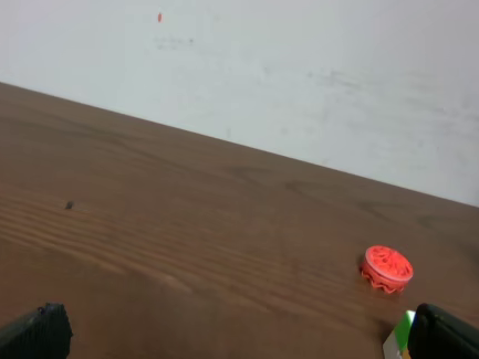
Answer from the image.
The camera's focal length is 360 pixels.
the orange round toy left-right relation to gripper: right
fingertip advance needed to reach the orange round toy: 23 cm
